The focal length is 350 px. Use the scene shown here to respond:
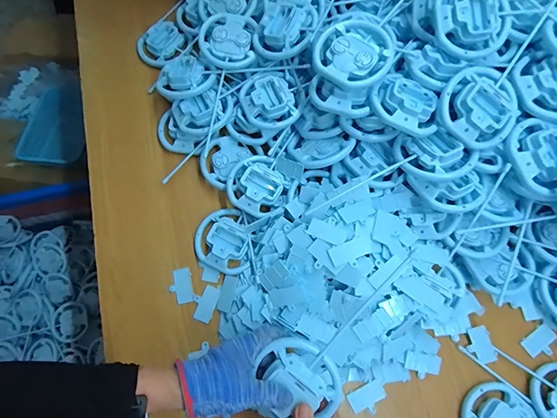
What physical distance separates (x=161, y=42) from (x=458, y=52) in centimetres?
51.3

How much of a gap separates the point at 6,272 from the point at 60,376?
89.8 cm

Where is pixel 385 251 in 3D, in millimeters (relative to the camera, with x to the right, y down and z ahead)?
(147, 60, 506)

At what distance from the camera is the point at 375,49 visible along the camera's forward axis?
50.9cm

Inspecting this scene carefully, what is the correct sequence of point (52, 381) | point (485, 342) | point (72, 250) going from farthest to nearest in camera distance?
point (72, 250), point (485, 342), point (52, 381)

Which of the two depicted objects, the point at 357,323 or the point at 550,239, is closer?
the point at 357,323

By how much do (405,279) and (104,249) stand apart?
1.508 ft

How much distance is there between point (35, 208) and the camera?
97.0 cm

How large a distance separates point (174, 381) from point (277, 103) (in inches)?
16.26

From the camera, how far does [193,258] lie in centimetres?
55.0

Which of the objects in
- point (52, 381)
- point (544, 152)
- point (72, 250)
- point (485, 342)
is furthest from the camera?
point (72, 250)

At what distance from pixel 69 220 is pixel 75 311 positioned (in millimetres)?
311

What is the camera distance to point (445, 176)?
0.491m

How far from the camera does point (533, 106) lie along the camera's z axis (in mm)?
518

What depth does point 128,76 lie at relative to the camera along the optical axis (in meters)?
0.645

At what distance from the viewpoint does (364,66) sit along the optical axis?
19.41 inches

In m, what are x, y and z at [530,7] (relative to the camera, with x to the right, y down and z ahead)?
(0.356, -0.287, 0.537)

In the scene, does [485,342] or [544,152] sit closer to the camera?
[544,152]

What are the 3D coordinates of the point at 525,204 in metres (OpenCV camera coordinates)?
(0.350, -0.007, 0.538)

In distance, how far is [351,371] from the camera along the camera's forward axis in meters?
0.519

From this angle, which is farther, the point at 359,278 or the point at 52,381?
the point at 359,278

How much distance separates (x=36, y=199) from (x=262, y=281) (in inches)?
30.92

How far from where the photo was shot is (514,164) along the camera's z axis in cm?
50.2
